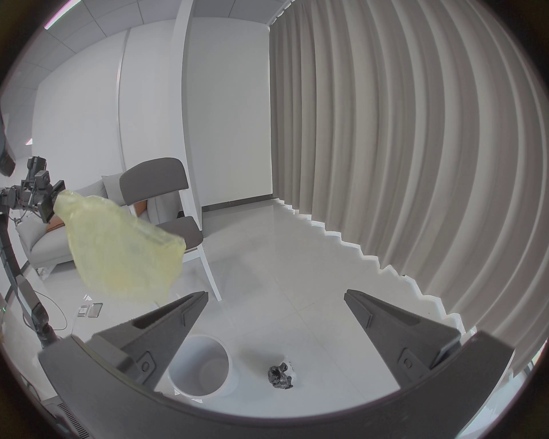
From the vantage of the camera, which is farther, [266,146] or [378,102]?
[266,146]

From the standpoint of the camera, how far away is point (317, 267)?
40.43 inches

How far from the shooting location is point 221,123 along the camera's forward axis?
167.7 cm

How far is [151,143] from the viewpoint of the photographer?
4.466ft

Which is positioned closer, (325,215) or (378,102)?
(378,102)

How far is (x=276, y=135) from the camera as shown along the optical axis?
1.928 metres

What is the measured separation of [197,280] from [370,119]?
5.423 feet

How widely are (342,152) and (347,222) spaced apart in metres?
0.583

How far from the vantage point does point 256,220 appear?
1757 mm

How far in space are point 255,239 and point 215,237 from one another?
0.424 m

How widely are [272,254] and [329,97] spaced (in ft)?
4.780

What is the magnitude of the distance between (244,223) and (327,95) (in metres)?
1.553

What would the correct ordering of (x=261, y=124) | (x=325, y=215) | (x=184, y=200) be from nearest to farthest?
(x=184, y=200) < (x=325, y=215) < (x=261, y=124)

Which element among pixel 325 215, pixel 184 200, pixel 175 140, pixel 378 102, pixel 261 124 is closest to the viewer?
pixel 378 102

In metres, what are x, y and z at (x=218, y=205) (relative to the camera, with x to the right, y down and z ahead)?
(-0.822, -0.215, 2.077)

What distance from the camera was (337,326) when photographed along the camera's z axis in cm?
62.0

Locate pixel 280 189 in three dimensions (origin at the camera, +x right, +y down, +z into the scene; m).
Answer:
(0.085, -0.454, 2.207)

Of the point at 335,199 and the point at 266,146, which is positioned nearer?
the point at 335,199

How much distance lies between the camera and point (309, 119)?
129.7 centimetres

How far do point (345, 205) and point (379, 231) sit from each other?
0.346m

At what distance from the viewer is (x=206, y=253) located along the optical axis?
47.29 inches

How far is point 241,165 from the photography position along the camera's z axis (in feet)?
6.600

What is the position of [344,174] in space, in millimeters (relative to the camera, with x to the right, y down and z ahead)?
(590, -384, 1141)
